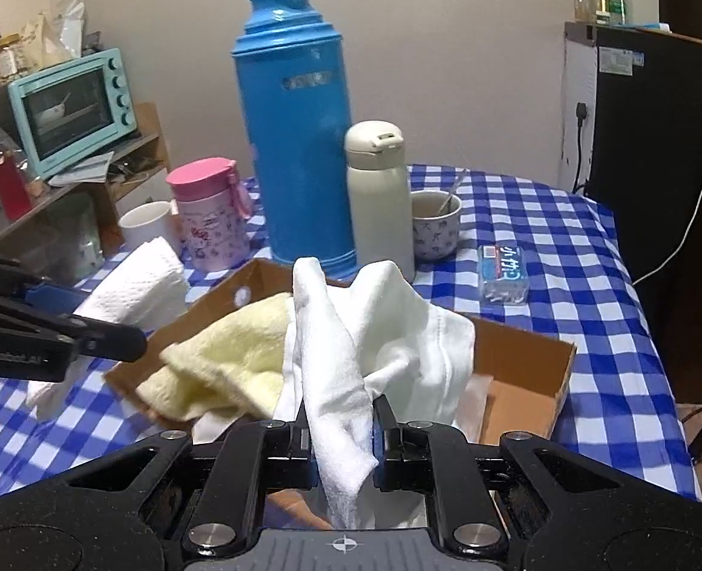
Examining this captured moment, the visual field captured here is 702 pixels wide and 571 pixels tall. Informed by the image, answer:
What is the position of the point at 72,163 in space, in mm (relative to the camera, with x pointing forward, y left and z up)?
(1072, 784, 350)

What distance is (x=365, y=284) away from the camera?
0.497 ft

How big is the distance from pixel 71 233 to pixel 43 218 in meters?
0.116

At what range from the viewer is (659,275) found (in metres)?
0.837

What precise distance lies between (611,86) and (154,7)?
125.1 centimetres

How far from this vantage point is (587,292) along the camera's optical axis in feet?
1.573

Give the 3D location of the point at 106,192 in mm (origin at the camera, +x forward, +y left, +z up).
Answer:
(1138, 693, 267)

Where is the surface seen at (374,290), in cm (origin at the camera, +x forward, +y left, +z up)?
(15.0, -0.8, -0.2)

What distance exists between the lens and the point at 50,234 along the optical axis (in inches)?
43.90

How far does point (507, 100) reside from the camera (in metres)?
1.056

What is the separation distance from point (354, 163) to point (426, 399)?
346 mm

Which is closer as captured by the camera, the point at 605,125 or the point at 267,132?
the point at 267,132

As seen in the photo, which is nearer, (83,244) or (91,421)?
(91,421)

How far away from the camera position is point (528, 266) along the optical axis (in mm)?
537

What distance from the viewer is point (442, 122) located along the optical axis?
1.138 m

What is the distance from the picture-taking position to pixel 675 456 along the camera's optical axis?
28.6 centimetres

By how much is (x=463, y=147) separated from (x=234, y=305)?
90.2 cm

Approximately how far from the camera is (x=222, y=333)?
1.169ft

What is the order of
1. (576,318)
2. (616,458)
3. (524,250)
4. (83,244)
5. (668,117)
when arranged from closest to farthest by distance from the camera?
(616,458)
(576,318)
(524,250)
(668,117)
(83,244)

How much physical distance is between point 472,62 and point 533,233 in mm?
652

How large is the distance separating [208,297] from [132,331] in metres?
0.231

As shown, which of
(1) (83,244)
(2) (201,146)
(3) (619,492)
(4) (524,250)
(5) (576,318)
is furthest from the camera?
(2) (201,146)

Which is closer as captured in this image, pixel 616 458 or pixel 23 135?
pixel 616 458
